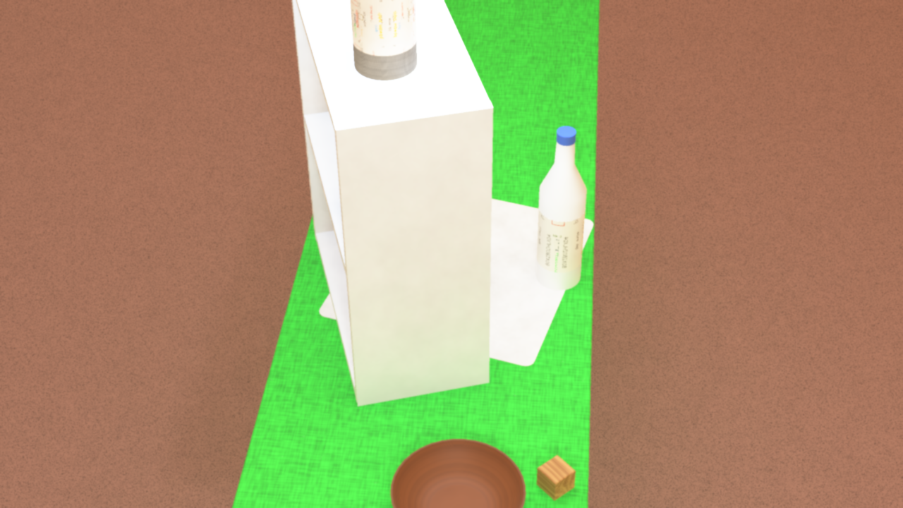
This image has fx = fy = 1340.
> Give the depth of the spot at x=414, y=386 relative to the camera.
2.07 m.
> What distance is the cube at x=556, y=478 from the camera at?
1.91 m.
> At what distance from the camera does the bottle at x=561, y=218 appear?
2.16 m.
> Quick one: the spot at x=510, y=52 nearer the lens than the spot at x=379, y=122? Answer yes or no.
No.
> Which sits closer to the camera, the spot at x=640, y=42 or the spot at x=370, y=389, in this frame?
The spot at x=370, y=389.
> how far apart the cube at x=556, y=478 and the bottle at x=561, y=218
0.45 m.
